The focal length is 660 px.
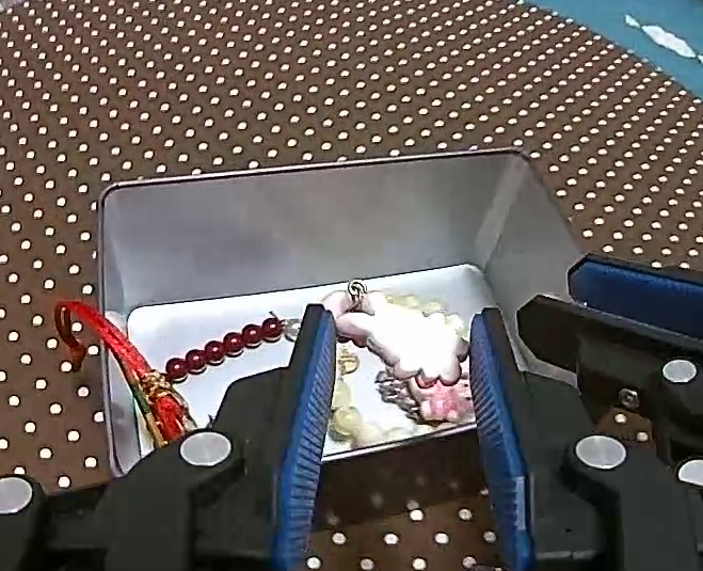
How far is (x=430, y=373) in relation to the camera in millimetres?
128

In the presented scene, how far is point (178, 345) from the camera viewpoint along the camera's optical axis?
9.07 inches

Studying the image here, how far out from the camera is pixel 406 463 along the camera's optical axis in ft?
0.534

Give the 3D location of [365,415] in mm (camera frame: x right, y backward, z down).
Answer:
(4, -222, 45)

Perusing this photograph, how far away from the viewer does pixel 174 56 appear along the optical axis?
1.097 ft

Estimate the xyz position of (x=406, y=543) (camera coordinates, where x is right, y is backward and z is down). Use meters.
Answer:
(0.016, -0.201, 0.085)

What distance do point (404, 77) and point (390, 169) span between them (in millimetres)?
159

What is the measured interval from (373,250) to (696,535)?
0.184 metres

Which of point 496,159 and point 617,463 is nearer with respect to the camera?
point 617,463

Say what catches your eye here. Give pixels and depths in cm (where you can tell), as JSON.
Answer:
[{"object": "silver metal tin", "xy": [145, 212], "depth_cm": 19.6}, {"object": "red tassel cord", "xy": [97, 330]}, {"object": "red bead bracelet", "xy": [220, 348]}]

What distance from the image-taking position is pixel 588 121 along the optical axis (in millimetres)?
346

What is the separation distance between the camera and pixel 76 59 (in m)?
0.323

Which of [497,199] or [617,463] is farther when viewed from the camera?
[497,199]

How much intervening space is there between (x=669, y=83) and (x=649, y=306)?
302mm

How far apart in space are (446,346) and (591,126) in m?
0.263

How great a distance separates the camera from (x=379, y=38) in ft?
1.204

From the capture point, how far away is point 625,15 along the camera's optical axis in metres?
1.011

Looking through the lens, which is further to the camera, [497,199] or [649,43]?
[649,43]
